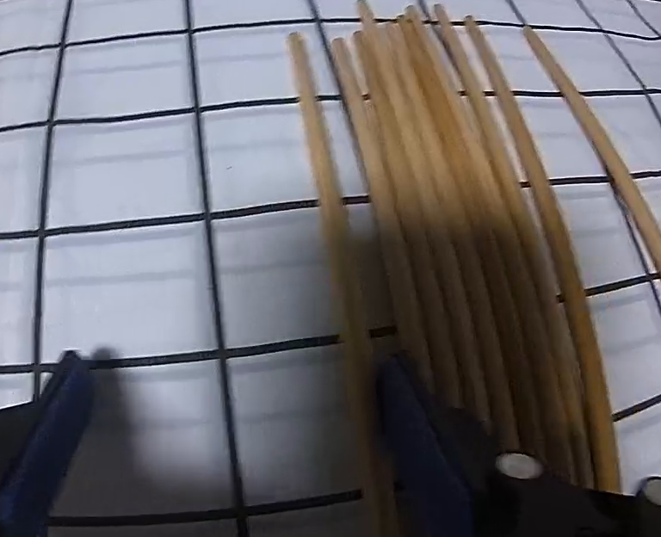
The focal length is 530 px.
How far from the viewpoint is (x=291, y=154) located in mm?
156

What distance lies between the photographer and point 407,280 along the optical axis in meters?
0.14

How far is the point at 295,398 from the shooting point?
126 mm

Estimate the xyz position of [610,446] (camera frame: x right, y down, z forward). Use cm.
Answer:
(8.1, 5.0, 12.9)

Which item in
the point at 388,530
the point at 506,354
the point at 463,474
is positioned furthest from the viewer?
the point at 506,354

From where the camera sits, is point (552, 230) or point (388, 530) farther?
point (552, 230)

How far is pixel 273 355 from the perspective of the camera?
130 millimetres

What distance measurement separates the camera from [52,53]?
0.521 ft

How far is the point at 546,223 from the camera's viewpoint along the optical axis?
15.8 cm

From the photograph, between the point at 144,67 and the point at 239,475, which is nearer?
the point at 239,475

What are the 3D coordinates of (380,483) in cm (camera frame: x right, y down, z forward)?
(1.3, 5.1, 11.8)

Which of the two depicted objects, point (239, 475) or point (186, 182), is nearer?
point (239, 475)

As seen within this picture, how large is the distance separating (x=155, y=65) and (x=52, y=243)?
0.239ft

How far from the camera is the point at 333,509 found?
0.383 ft

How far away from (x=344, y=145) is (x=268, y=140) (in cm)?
2.3

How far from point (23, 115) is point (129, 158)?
43 mm

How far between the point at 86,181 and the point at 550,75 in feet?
0.58

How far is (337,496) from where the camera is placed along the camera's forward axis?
0.12m

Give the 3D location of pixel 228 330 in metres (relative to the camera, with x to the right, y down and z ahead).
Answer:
(-0.025, 0.016, 0.130)

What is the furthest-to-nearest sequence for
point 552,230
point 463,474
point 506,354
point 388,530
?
point 552,230 → point 506,354 → point 388,530 → point 463,474

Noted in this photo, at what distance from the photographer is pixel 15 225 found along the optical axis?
0.430 ft

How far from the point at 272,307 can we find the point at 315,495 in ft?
0.16

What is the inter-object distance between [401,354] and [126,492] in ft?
0.23
